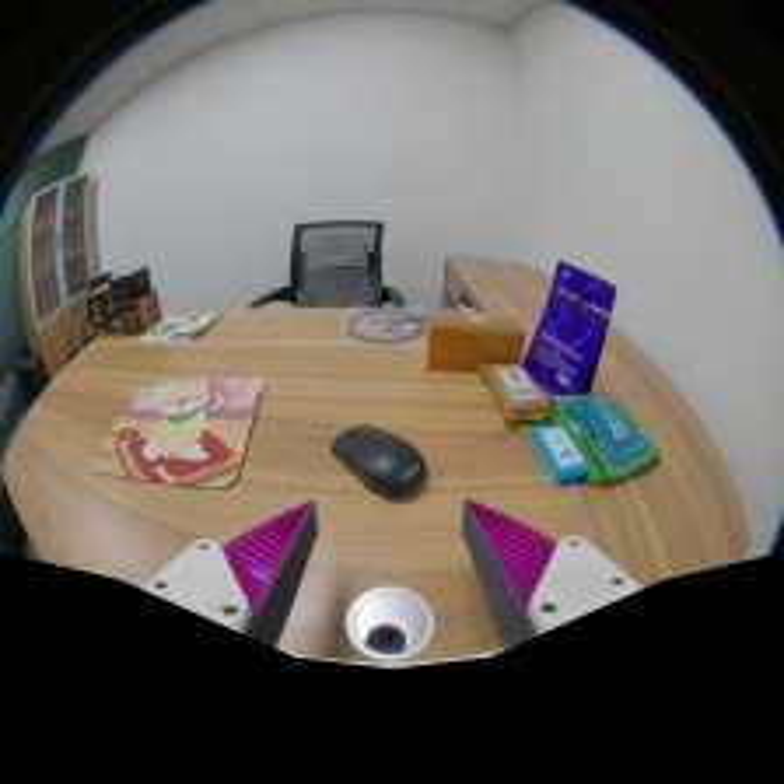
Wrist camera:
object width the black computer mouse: 57 millimeters
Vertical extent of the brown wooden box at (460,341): 78 millimeters
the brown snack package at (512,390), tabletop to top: 33 millimeters
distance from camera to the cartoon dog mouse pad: 335 millimeters
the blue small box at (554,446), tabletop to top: 22 millimeters
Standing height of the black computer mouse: 31 millimeters
